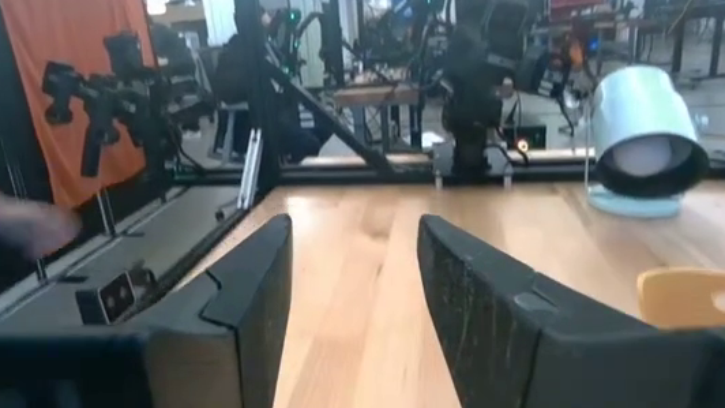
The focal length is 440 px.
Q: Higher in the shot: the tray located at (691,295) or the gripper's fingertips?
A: the gripper's fingertips
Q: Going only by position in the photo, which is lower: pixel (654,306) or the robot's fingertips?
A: pixel (654,306)
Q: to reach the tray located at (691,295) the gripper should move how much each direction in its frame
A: right by 243mm, down by 132mm, forward by 152mm
